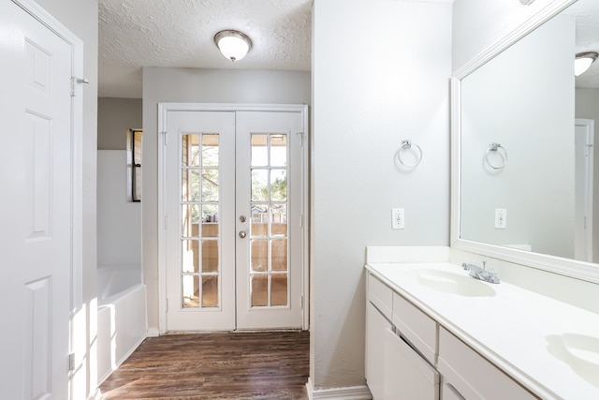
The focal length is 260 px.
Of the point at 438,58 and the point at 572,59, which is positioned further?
the point at 438,58

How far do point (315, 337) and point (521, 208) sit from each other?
1.30 metres

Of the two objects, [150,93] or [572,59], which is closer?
[572,59]

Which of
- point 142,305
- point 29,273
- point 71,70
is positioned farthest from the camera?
point 142,305

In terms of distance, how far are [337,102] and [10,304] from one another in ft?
6.17

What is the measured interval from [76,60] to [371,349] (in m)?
2.36

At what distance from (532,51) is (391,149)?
743 millimetres

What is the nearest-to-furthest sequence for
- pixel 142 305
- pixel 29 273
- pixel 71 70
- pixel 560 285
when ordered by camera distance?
pixel 560 285 → pixel 29 273 → pixel 71 70 → pixel 142 305

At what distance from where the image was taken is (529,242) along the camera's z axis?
3.81 feet

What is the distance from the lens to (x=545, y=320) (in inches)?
33.1

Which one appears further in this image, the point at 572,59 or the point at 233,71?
the point at 233,71

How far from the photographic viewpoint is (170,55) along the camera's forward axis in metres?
2.21

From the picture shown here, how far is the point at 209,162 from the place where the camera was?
2459 millimetres

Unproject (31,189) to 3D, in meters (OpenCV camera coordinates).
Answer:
(-1.27, -0.05, 1.22)

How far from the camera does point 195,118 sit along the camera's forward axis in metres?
2.43

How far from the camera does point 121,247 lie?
2.92m

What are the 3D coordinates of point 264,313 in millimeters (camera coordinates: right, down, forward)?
(-335, 1083, 2455)

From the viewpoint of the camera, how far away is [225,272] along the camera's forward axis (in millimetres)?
2430

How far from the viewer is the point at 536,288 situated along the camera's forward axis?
1092 mm

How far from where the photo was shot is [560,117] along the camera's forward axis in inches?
42.5

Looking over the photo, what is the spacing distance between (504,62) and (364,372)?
1.89 meters

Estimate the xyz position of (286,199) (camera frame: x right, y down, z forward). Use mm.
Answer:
(-122, -9, 2477)

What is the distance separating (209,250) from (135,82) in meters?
1.91
